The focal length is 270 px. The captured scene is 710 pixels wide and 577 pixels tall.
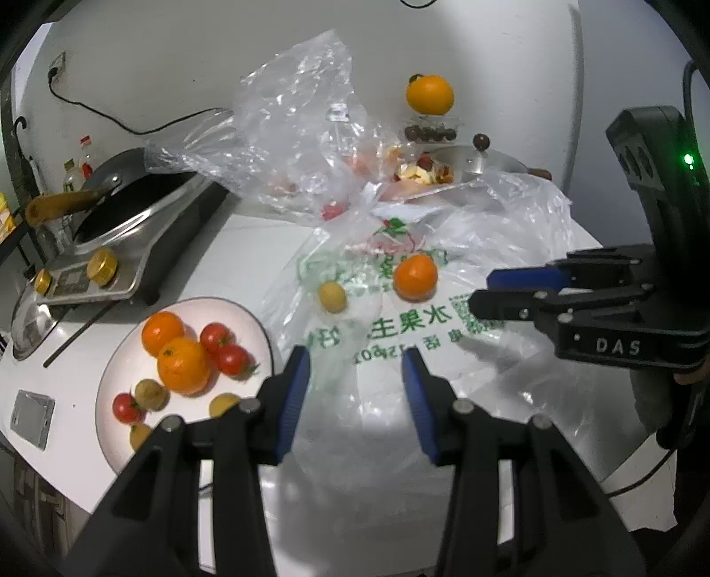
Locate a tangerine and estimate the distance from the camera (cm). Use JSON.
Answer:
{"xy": [416, 276], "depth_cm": 22.8}

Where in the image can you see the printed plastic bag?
(400, 342)

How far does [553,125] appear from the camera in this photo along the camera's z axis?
0.541m

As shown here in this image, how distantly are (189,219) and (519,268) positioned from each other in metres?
0.399

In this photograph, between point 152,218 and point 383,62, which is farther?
point 383,62

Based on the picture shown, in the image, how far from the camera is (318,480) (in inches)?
5.32

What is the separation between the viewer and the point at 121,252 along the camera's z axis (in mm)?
223

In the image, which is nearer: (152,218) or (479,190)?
(479,190)

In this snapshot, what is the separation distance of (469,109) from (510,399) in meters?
0.668

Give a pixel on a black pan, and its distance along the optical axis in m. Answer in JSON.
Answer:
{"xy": [133, 209], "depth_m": 0.289}

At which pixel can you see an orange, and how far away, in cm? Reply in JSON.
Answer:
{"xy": [429, 94], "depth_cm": 41.0}

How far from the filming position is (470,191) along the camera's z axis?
243 mm

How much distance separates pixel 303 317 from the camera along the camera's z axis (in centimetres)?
23.3

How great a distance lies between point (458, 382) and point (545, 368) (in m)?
0.082

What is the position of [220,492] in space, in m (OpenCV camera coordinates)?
(-0.030, 0.047, 0.043)

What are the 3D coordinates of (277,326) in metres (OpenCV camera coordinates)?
(-0.065, 0.034, 0.223)

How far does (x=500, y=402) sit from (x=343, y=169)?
1.006 ft

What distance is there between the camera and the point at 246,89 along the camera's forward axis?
22.5 cm

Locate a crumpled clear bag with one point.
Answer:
[302, 111]

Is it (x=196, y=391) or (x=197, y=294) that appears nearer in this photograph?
(x=196, y=391)

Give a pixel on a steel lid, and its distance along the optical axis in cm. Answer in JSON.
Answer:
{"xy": [479, 162], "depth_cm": 34.3}

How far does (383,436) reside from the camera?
0.157 metres

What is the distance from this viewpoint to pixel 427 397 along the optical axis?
3.33 inches
